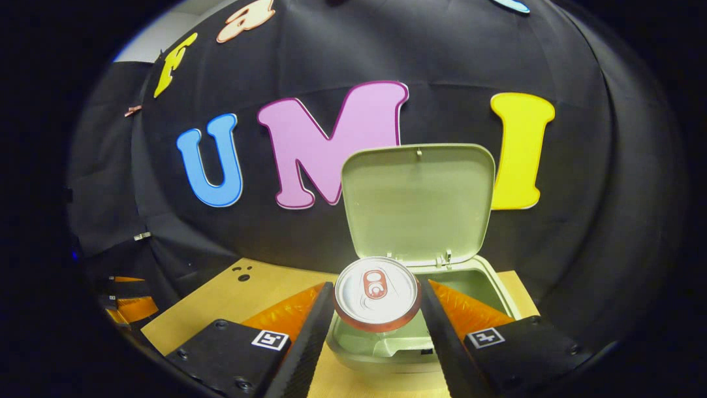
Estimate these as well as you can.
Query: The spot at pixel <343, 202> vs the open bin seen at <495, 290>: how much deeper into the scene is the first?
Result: 0.304 m
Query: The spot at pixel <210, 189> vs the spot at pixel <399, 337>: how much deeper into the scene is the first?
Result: 0.220 m
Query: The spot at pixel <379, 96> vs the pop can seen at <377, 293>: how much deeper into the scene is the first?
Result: 0.249 m
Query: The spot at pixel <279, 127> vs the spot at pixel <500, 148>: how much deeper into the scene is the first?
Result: 0.108 m
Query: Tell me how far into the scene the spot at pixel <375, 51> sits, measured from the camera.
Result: 0.322 m
